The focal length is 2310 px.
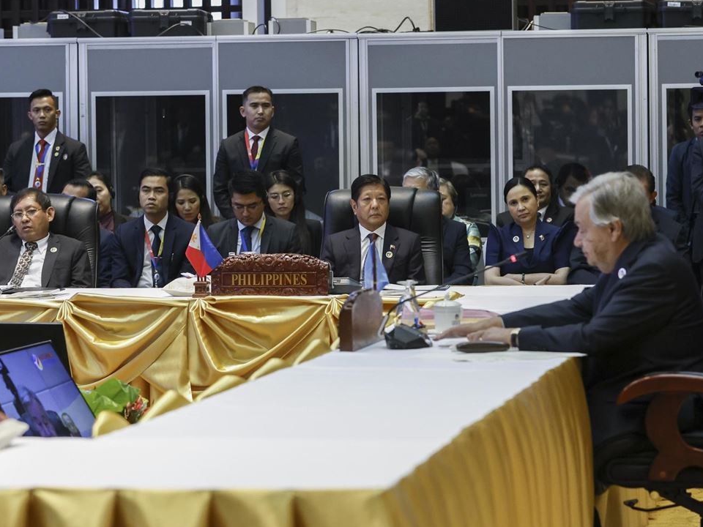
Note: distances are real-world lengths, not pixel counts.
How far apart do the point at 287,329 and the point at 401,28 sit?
8.83 meters

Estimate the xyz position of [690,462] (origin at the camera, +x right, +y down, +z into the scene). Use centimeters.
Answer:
(70, 41, 480)

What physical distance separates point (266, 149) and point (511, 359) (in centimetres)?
798

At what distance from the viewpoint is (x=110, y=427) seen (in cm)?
314

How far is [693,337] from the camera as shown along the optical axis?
4.93 meters

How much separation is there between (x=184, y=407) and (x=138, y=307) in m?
4.21

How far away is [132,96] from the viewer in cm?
1390

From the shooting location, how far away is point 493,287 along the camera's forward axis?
319 inches

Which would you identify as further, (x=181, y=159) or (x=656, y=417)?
(x=181, y=159)

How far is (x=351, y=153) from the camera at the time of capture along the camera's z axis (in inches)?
540

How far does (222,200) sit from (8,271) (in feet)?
10.5

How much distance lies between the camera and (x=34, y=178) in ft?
42.9

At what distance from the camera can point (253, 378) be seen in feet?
13.4

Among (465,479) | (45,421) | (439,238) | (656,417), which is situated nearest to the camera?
(465,479)

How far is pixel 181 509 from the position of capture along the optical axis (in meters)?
2.47

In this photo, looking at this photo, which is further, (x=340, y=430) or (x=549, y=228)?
(x=549, y=228)

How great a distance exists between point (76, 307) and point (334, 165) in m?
6.25

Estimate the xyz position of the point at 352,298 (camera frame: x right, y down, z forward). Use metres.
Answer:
(0.00, 0.08, 5.08)

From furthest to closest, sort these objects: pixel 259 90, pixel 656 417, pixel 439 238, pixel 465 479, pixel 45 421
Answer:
pixel 259 90
pixel 439 238
pixel 656 417
pixel 45 421
pixel 465 479

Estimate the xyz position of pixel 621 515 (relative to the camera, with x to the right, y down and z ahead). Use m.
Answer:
(0.68, 0.64, 5.83)

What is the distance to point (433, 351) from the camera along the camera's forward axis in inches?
195

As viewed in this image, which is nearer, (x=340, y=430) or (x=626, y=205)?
(x=340, y=430)

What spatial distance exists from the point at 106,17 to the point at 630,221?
9.29 m
